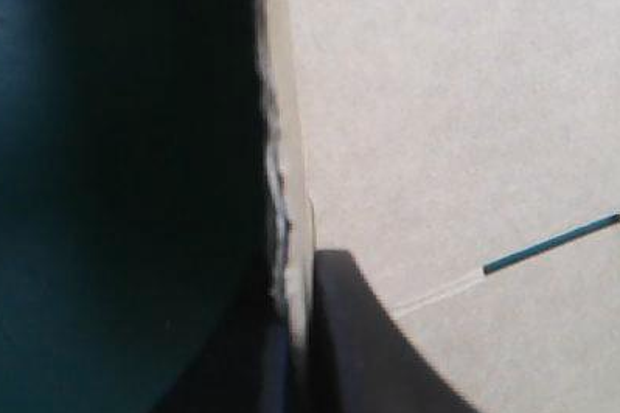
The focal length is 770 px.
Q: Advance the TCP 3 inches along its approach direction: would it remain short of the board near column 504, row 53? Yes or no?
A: yes
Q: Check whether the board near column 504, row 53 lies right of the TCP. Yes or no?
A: yes
